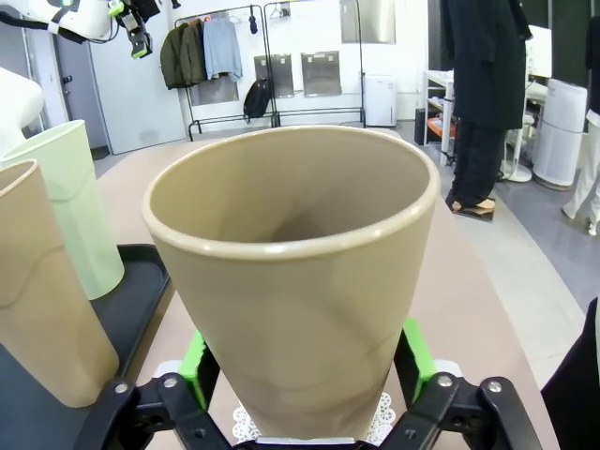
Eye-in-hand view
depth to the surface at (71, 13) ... 50 cm
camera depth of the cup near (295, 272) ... 6 cm
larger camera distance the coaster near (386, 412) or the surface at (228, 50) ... the surface at (228, 50)
